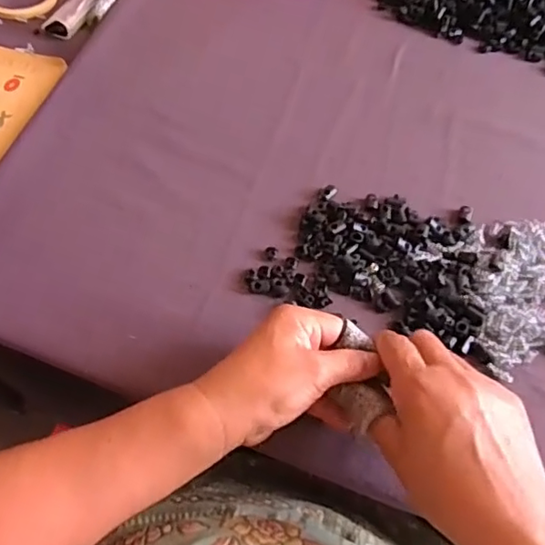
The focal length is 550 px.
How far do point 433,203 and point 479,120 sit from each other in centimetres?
12.1

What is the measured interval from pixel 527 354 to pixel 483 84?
293 mm

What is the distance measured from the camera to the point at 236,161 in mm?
522

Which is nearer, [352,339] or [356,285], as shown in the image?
[352,339]

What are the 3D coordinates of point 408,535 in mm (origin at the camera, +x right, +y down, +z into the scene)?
(99, 198, 479)

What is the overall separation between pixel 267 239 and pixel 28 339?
0.696ft

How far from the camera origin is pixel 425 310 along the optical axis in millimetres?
455

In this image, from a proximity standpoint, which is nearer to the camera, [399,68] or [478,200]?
[478,200]

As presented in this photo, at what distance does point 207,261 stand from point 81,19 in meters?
0.368

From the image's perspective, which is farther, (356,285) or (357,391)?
(356,285)

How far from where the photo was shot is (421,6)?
2.085 feet

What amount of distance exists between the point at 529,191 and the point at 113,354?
398 mm

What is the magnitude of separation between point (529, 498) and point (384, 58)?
446 millimetres

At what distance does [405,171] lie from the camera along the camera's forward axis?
53.4 centimetres

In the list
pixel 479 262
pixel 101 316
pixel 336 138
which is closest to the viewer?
pixel 101 316

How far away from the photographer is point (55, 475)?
1.025 ft

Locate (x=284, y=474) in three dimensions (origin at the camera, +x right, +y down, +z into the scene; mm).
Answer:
(6, 163, 489)

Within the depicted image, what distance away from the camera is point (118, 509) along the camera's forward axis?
0.329 meters

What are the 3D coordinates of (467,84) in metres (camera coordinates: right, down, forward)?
(0.199, -0.200, 0.595)

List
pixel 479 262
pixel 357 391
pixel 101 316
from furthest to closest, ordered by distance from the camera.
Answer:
pixel 479 262
pixel 101 316
pixel 357 391

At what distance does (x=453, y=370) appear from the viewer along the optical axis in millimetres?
355

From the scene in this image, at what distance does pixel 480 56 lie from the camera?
24.57 inches

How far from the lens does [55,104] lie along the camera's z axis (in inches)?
20.42
